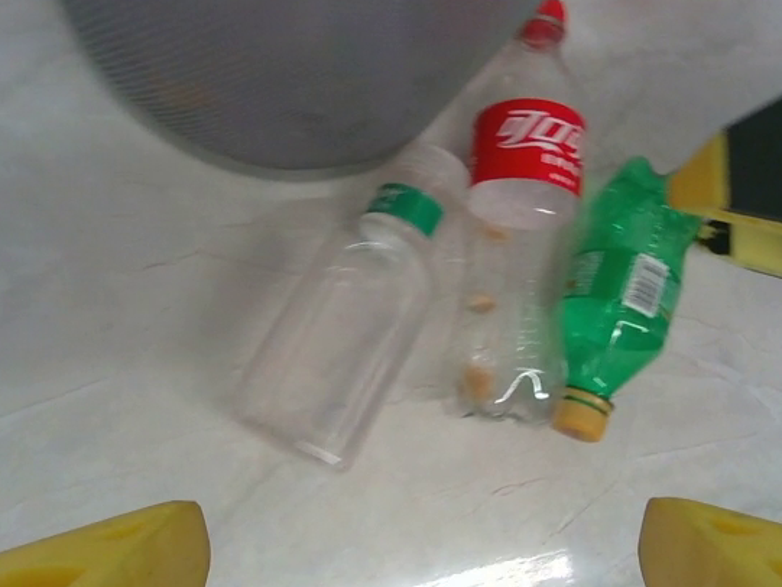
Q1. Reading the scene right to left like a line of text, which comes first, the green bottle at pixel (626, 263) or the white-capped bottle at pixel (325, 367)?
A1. the green bottle

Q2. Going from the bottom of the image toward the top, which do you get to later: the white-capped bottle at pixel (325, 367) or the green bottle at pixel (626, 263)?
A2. the green bottle

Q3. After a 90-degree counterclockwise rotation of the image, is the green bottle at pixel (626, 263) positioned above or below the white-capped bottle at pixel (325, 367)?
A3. above

